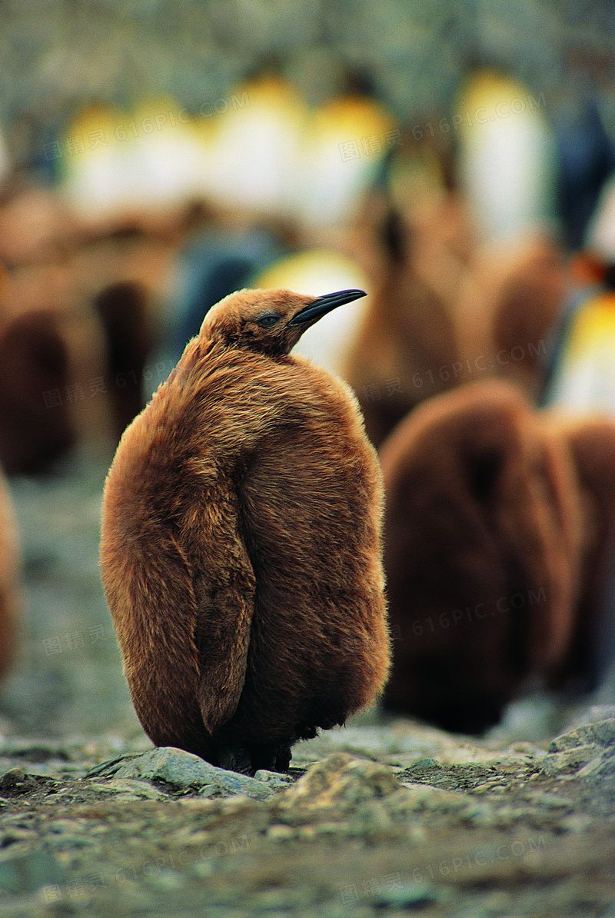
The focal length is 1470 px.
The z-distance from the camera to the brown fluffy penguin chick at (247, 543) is 2.14 m.
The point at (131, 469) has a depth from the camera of 2.15 m.
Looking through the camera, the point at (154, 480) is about 2.13 m away.
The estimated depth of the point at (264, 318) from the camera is 2.18 m.
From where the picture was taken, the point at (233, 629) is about 2.11 m away.
